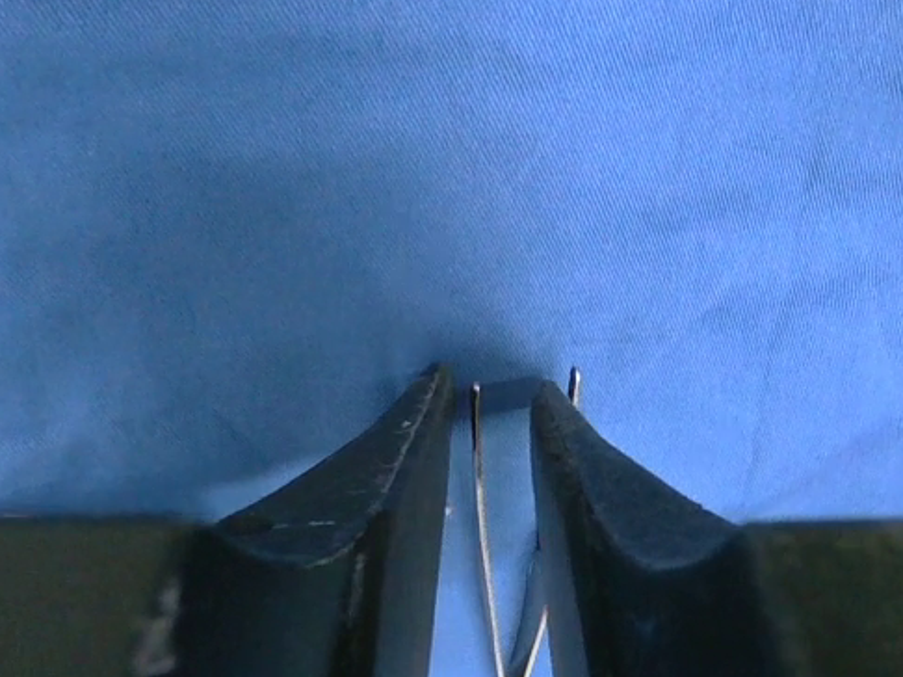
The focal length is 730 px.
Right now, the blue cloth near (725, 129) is 7 cm from the gripper tips.
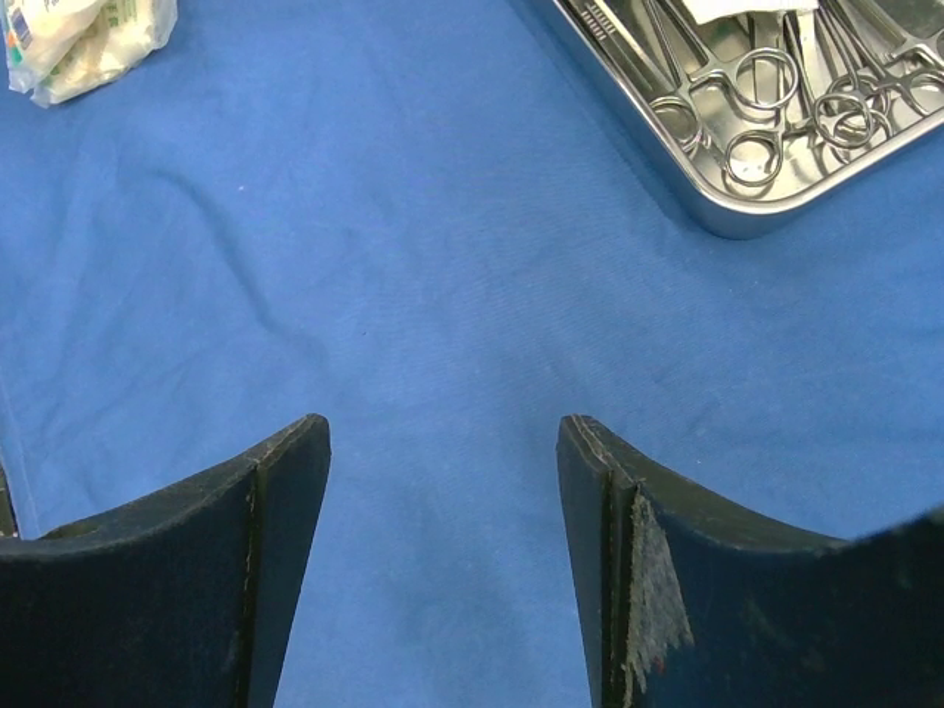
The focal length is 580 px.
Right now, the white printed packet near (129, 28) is 35 cm from the gripper tips.
